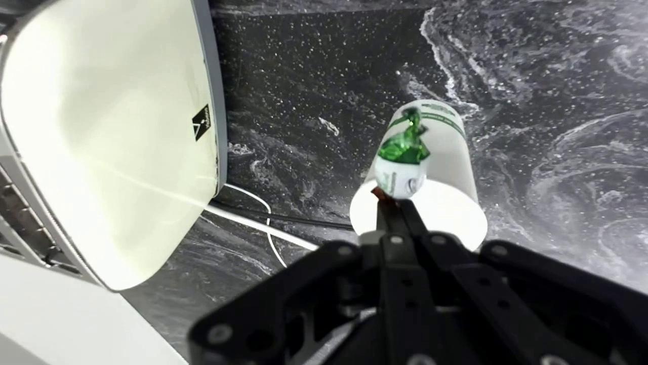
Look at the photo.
How far from the camera would you say the surface at (553,350) is in meters?
=> around 0.072 meters
How far from the camera would you say the surface at (225,59) is in meters?
=> around 0.325 meters
How far from the camera would you say the surface at (270,132) is in meters?
=> around 0.370 meters
How far from the camera would you say the surface at (450,44) is in meters?
=> around 0.269 meters
How far from the camera would you say the surface at (364,133) is in meters?
=> around 0.343 meters
